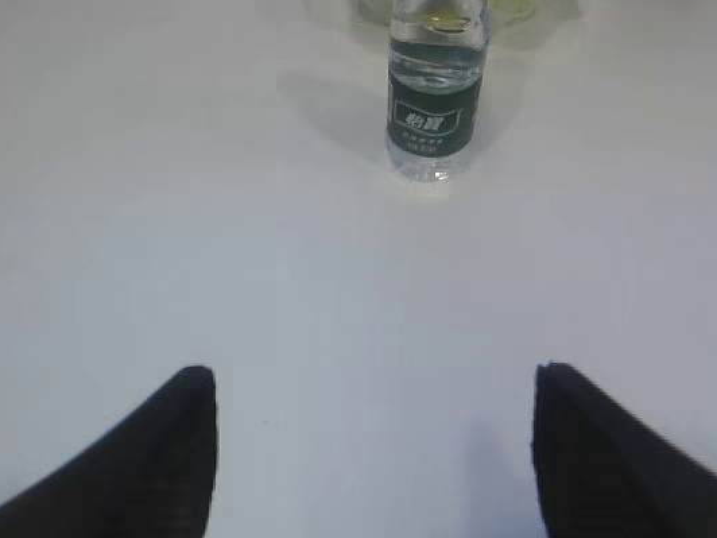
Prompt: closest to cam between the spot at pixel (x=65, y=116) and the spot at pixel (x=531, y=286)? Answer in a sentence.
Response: The spot at pixel (x=531, y=286) is closest.

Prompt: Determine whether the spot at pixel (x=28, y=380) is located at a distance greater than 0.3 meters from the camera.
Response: Yes.

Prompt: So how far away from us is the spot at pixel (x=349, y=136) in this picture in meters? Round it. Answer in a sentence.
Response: It's about 0.49 meters away.

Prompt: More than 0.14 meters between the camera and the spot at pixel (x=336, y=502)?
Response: Yes.

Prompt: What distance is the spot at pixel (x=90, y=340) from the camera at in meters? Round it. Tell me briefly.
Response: Approximately 0.39 meters.

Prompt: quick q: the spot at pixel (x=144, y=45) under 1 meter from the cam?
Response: Yes.

